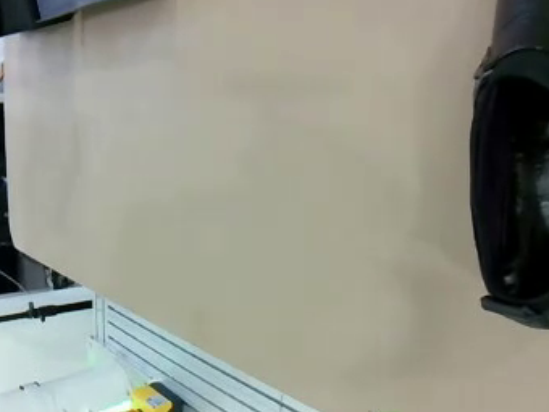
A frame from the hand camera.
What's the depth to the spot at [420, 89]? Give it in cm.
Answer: 38.6cm
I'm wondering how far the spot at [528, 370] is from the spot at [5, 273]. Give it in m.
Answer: 3.450m
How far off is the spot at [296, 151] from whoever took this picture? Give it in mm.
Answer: 475mm
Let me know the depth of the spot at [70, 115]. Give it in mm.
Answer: 776mm
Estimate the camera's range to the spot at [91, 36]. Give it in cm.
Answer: 71.7cm
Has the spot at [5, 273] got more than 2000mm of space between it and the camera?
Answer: Yes
